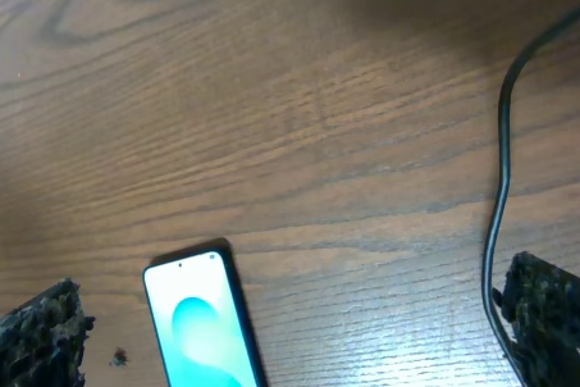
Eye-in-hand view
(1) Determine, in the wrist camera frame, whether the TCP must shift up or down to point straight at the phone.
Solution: down
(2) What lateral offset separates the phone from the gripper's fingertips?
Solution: left: 1.9 inches
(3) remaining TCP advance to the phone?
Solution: about 5.2 inches
